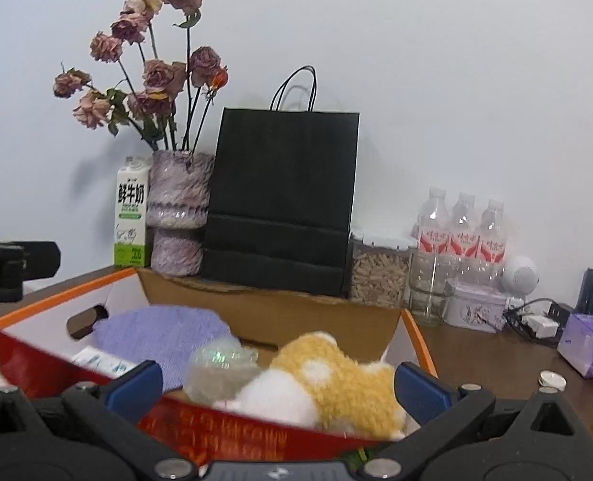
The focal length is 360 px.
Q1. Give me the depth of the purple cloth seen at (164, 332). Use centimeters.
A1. 32.8 centimeters, roughly.

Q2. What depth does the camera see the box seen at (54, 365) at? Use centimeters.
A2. It's 18.3 centimeters away.

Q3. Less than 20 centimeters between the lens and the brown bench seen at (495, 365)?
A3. no

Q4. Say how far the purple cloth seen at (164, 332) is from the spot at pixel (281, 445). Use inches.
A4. I get 8.2 inches.

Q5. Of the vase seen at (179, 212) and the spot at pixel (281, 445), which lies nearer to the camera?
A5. That would be the spot at pixel (281, 445).

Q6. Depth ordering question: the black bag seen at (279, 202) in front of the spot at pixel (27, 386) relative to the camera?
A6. no

